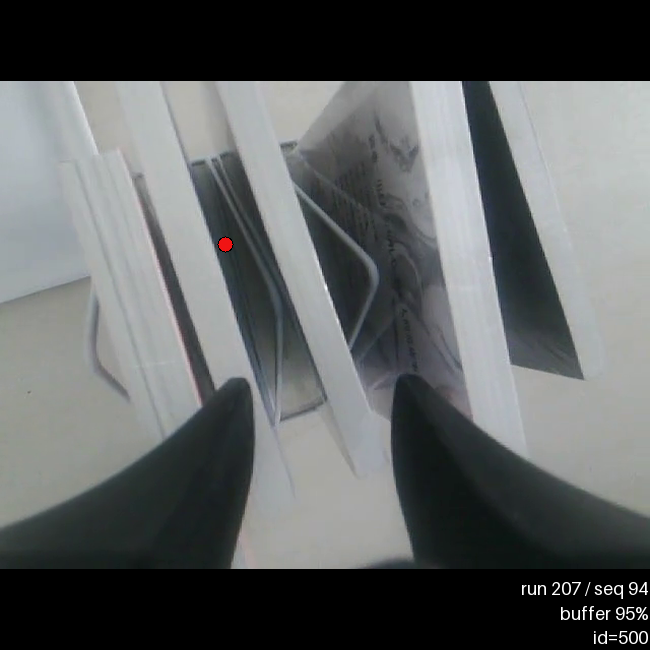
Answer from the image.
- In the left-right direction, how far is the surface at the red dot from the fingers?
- 69 mm to the left
